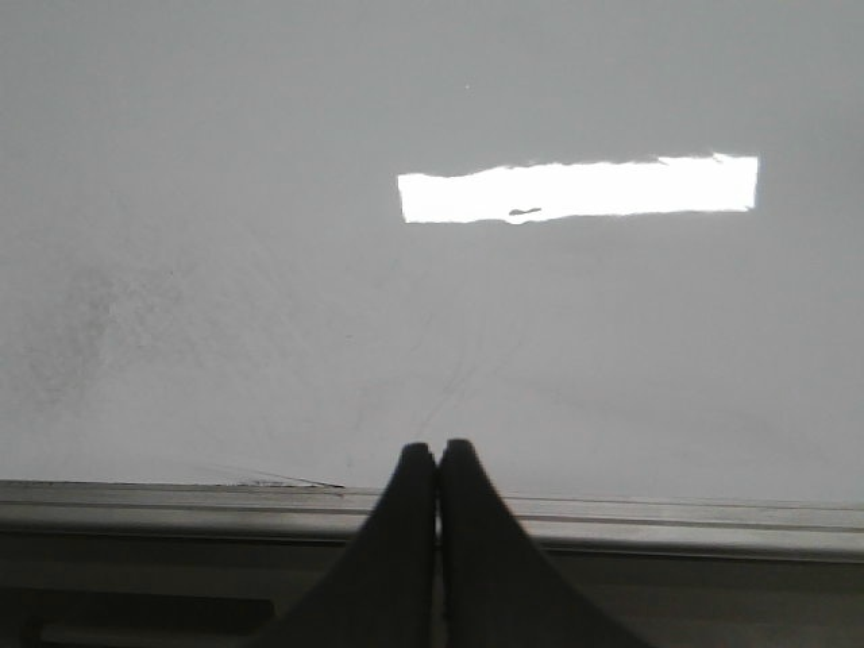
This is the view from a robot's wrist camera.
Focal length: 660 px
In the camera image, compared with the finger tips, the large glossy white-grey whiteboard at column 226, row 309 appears higher.
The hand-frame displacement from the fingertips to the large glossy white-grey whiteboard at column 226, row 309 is 0.102 m left, 0.044 m down and 0.209 m forward.
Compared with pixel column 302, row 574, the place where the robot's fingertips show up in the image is higher.
